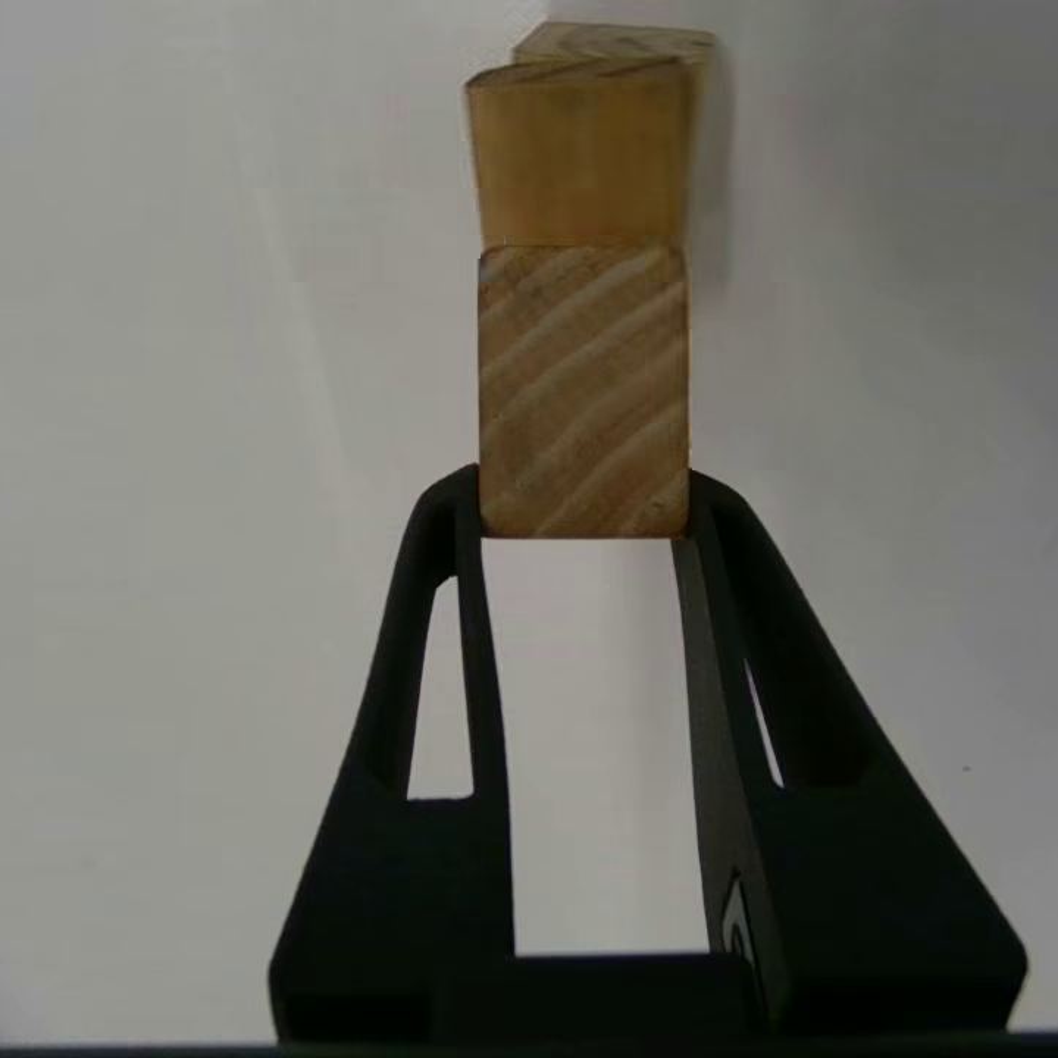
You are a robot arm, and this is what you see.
gripper aperture needed for the rectangular block near (579, 303)? Round it.
Somewhere near 2 cm.
Give me the depth of the rectangular block near (579, 303). Round it.
About 11 cm from the camera.
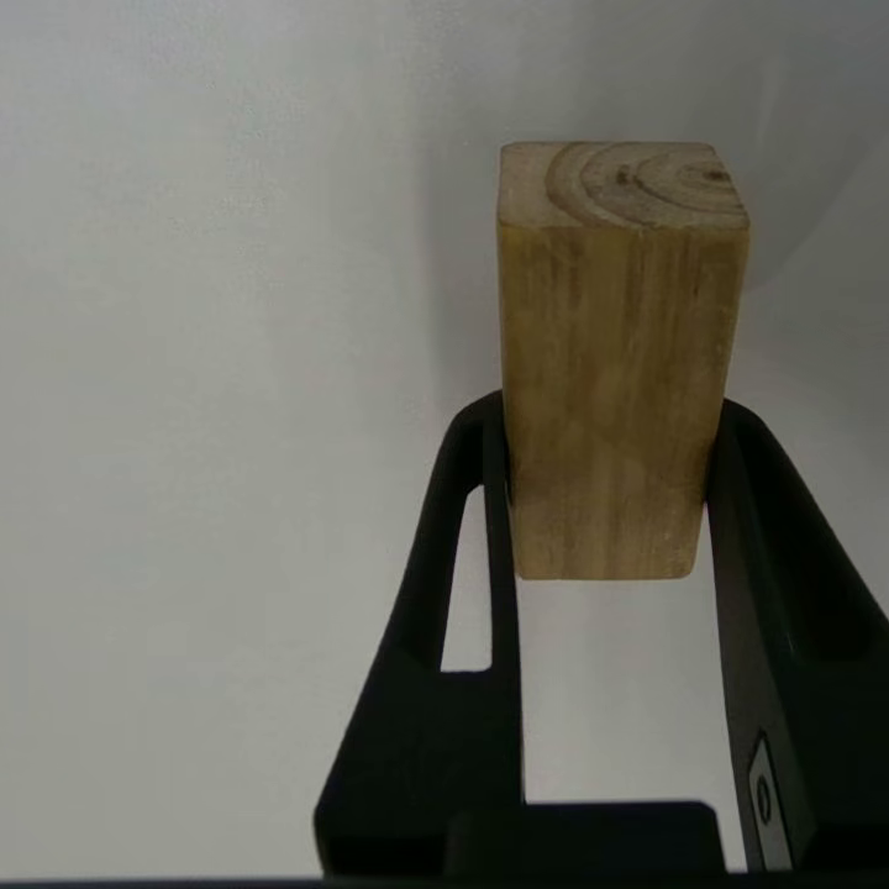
Give me the depth of the rectangular block near (621, 214). Round it.
About 9 cm from the camera.
